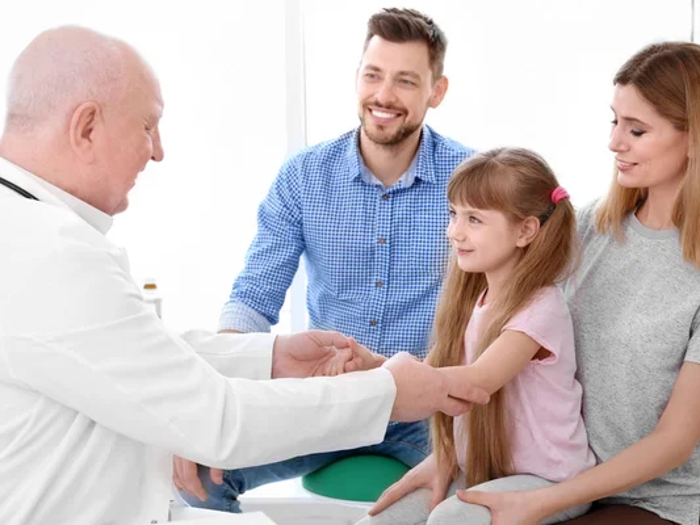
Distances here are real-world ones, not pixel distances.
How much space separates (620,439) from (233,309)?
1148 mm

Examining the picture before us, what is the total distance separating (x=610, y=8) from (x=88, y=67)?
2598 millimetres

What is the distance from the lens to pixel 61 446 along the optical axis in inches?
60.4

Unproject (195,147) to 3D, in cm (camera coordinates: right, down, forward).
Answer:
(-59, -44, 378)

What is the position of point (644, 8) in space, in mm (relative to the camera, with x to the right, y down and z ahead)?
(1096, -947, 3732)

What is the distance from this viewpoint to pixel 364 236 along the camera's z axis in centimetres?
278

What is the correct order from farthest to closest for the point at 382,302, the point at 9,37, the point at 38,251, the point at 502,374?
the point at 9,37, the point at 382,302, the point at 502,374, the point at 38,251

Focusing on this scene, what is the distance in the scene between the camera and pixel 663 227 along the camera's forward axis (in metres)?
1.99

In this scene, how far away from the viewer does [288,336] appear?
82.9 inches

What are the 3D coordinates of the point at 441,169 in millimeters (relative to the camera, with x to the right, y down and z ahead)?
(262, -264, 2850)

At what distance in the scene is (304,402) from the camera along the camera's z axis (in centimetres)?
168

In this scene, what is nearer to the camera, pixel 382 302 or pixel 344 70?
pixel 382 302

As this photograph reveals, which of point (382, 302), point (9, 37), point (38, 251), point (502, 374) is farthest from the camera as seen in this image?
point (9, 37)

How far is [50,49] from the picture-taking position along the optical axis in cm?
164

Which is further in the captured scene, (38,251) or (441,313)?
(441,313)

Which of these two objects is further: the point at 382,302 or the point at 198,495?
the point at 382,302

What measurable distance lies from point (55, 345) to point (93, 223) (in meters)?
0.32

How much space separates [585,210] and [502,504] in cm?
71

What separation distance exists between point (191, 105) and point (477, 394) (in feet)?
7.39

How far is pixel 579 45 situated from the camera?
12.2 feet

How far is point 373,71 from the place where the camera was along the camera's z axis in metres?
2.86

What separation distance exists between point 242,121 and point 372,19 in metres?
1.02

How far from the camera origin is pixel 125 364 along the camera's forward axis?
1.51 meters
